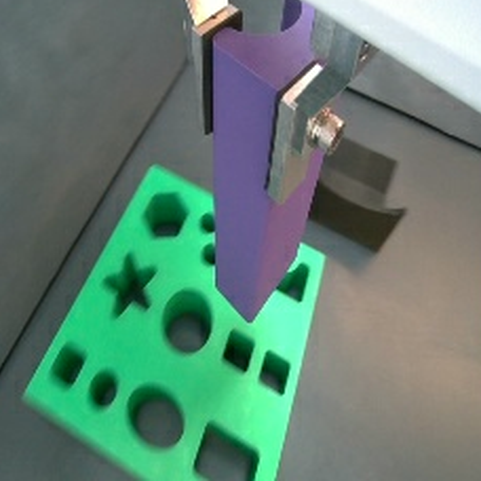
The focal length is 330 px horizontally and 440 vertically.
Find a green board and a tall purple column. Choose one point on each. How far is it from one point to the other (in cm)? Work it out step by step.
Green board: pixel (150, 366), depth ≈ 31.9 cm
Tall purple column: pixel (260, 237), depth ≈ 17.4 cm
Difference across the image ≈ 13.7 cm
Depth difference = 31.9 − 17.4 = 14.5 cm
Total distance = √(difference across the image² + depth difference²) = √(13.7² + 14.5²) = 19.9 cm
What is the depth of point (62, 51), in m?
0.410
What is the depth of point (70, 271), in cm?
40.5
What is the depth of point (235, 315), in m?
0.347
